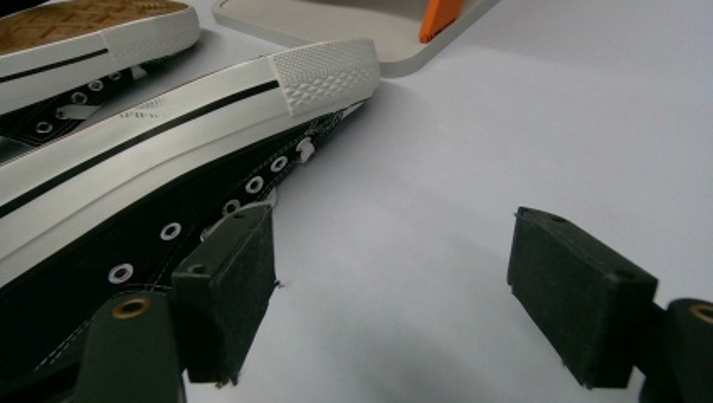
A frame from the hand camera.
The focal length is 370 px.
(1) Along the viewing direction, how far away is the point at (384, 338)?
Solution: Estimated at 5.4 inches.
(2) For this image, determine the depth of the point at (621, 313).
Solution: That's 2.6 inches.
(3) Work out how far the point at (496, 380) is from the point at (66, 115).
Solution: roughly 13.1 inches
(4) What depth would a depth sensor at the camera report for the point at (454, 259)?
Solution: Close to 6.1 inches.
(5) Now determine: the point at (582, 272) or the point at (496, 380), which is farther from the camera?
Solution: The farther one is the point at (496, 380).
